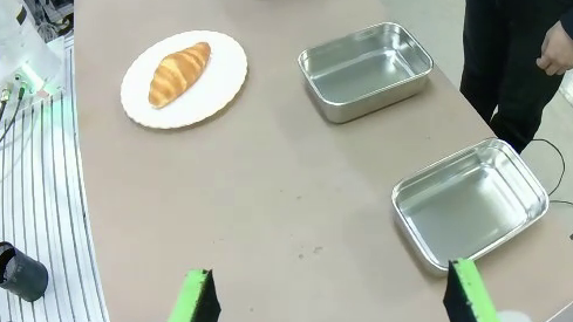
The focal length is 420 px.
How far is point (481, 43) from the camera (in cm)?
106.9
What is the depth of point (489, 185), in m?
0.543
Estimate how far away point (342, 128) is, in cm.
61.2
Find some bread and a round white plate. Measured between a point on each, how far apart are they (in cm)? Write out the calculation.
Bread: at (179, 70), depth: about 65.0 cm
Round white plate: at (226, 70), depth: about 68.1 cm
Difference in the image plane: about 7.2 cm
Depth difference = 68.1 - 65.0 = 3.1 cm
Distance = sqrt(difference in the image plane^2 + depth difference^2) = sqrt(7.2^2 + 3.1^2) = 7.8 cm
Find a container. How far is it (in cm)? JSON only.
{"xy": [376, 67], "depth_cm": 66.9}
